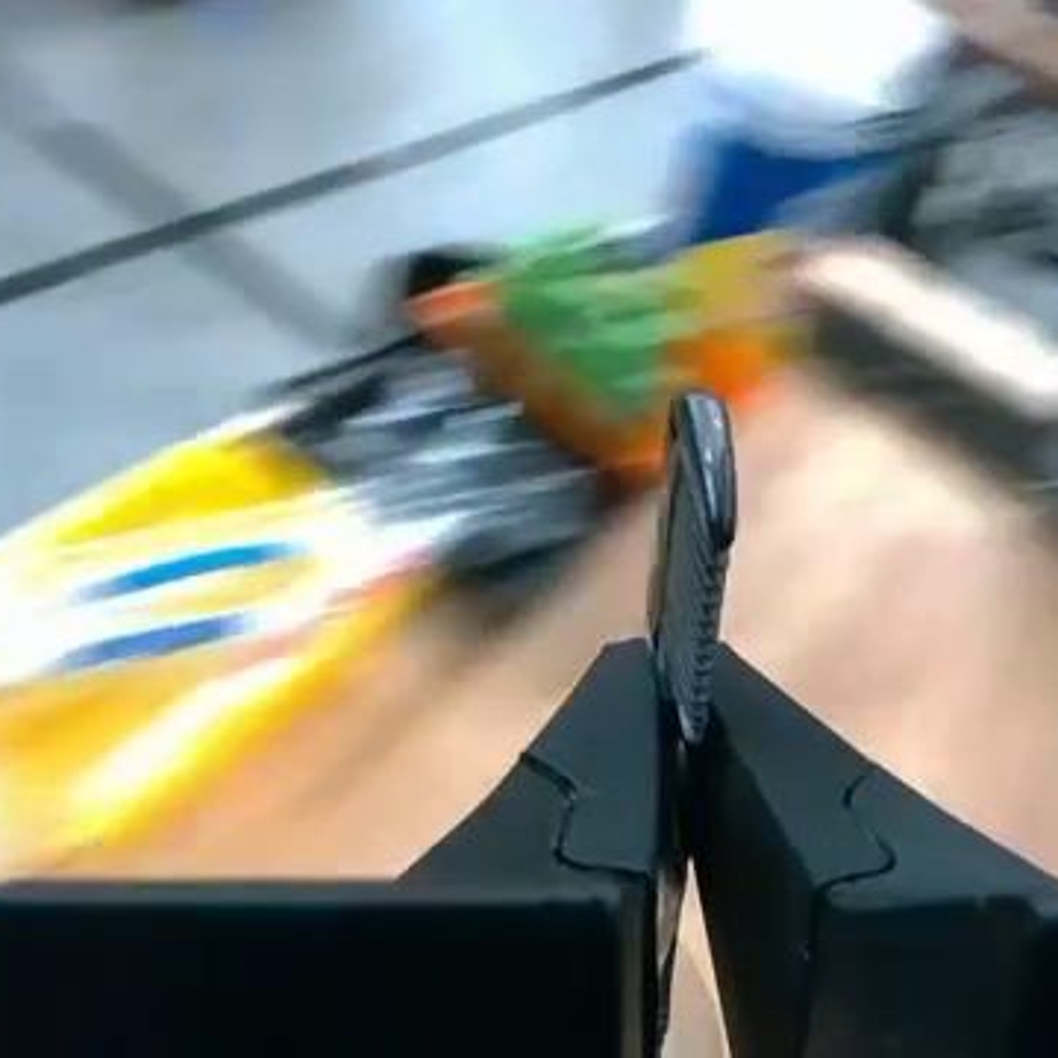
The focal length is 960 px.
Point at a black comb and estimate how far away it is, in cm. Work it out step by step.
Position in the image: (700, 459)
Edge pixels: (676, 711), (709, 395)
Size in pixels = sqrt((709 - 676)^2 + (711 - 395)^2) = 318 px
Actual size: about 3.0 cm
Depth = focal length * actual size / size in pixels = 960 * 3.0 / 318 = 9.1 cm
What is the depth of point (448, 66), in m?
2.916
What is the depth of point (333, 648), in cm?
36.2
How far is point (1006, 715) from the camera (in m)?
0.482
